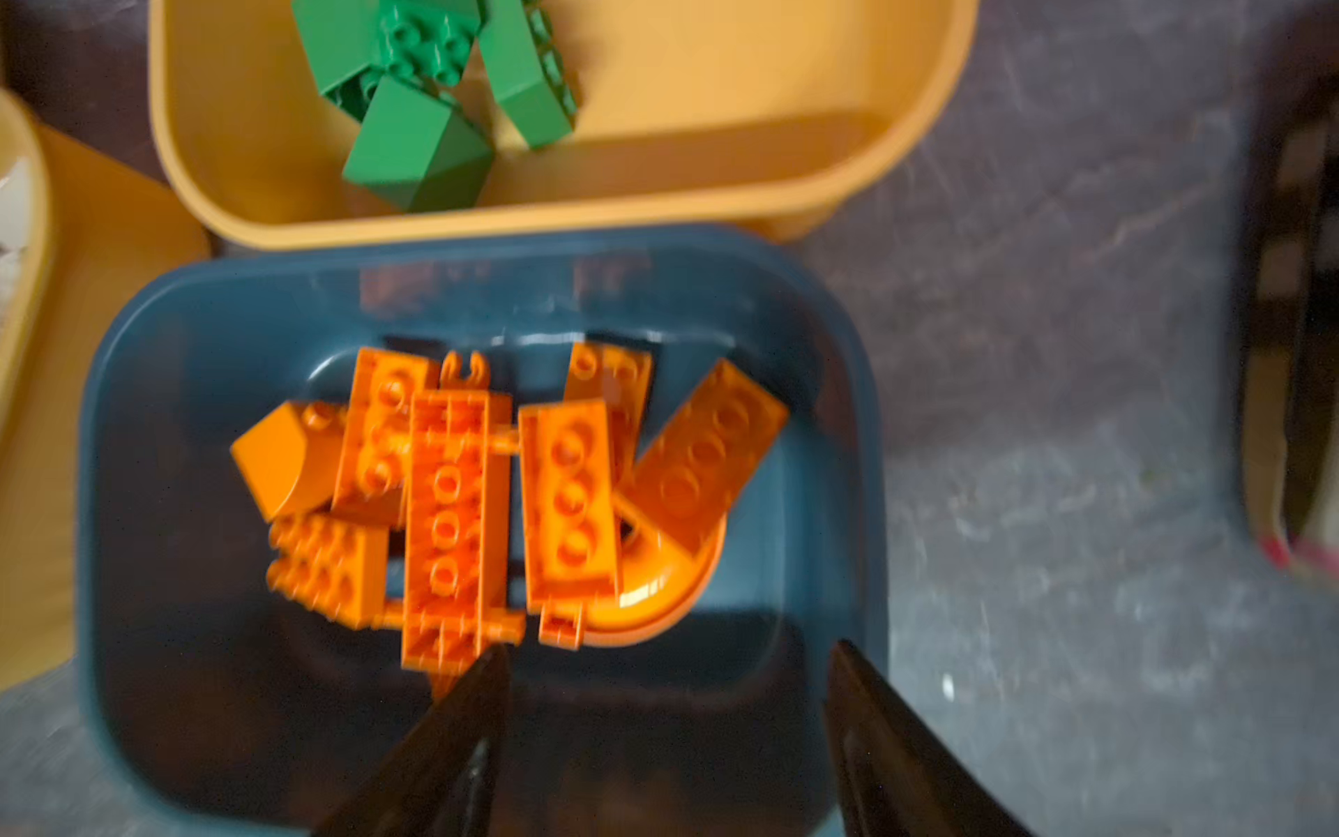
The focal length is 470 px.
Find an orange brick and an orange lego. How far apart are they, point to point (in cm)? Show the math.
Orange brick: at (328, 570), depth ~ 18.1 cm
Orange lego: at (676, 495), depth ~ 15.2 cm
Gap across the image ~ 13.8 cm
Depth gap = 18.1 - 15.2 = 2.9 cm
Distance = sqrt(gap across the image**2 + depth gap**2) = sqrt(13.8**2 + 2.9**2) = 14.1 cm
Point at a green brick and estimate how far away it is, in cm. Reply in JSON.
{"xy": [420, 155], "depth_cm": 17.0}
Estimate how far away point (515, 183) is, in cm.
19.7
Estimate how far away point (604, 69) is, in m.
0.192
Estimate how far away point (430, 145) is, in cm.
16.9
